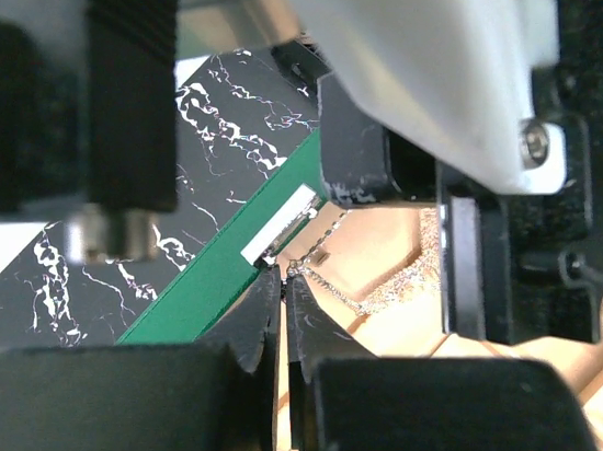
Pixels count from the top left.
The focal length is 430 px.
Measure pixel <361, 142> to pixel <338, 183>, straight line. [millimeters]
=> 8
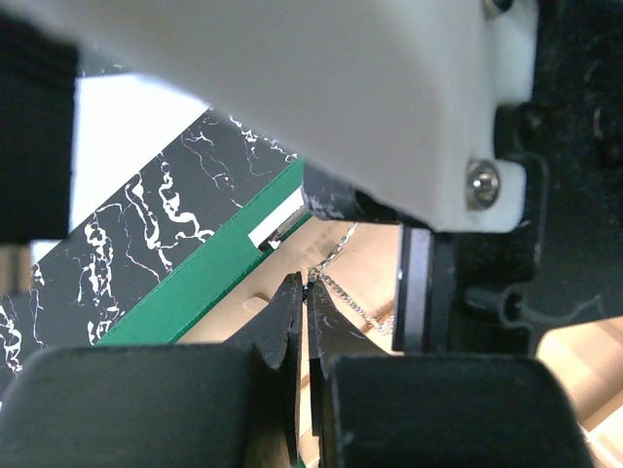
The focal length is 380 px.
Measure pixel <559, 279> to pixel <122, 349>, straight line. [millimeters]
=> 49
